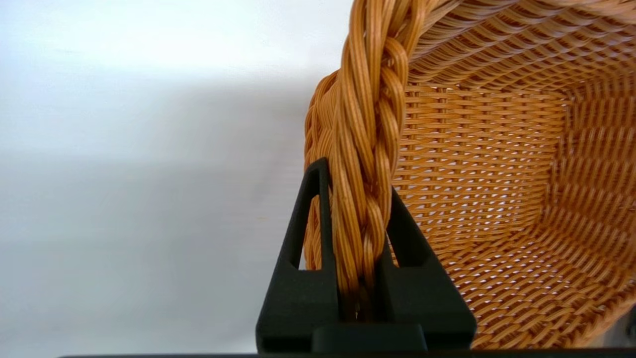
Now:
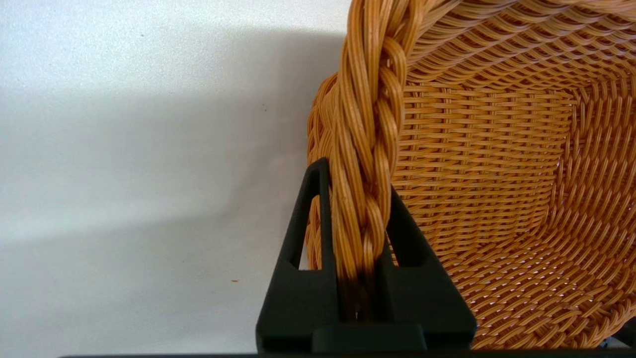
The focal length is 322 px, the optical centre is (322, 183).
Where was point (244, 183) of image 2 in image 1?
[275, 150]
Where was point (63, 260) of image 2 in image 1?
[169, 175]
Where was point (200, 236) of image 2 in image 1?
[245, 179]
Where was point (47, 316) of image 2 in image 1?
[152, 210]
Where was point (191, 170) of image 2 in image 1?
[247, 135]
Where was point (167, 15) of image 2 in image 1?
[251, 46]
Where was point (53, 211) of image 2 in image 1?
[172, 143]
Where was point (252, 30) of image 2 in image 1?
[292, 61]
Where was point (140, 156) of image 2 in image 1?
[223, 121]
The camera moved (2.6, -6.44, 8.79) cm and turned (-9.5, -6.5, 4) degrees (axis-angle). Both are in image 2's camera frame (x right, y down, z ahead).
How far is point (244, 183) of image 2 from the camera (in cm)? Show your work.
Same point in image 1: (275, 150)
Lens distortion: small
With the camera's turn undone = (275, 150) rotated by (9.5, 6.5, -4) degrees = (307, 97)
Disparity in y = 97 − 183 = -86 px
Pixels from centre = 97 − 183 = -86 px
Depth = (focal length × move down − pixels from centre × move ahead) ÷ disparity = (322 × (-6.44) − (-86) × 8.79) ÷ (-86) = (-2073.68 − (-755.94)) ÷ (-86) = -1317.74 ÷ (-86) = 15.3 cm
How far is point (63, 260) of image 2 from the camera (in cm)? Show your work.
Same point in image 1: (169, 175)
Lens distortion: small
With the camera's turn undone = (169, 175) rotated by (9.5, 6.5, -4) degrees = (208, 132)
Disparity in x = 208 − 63 = 145 px
Pixels from centre = 208 − 322 = -114 px
Depth = (focal length × move right − pixels from centre × move ahead) ÷ disparity = (322 × 2.6 − (-114) × 8.79) ÷ 145 = (837.2 − (-1002.06)) ÷ 145 = 1839.26 ÷ 145 = 12.7 cm
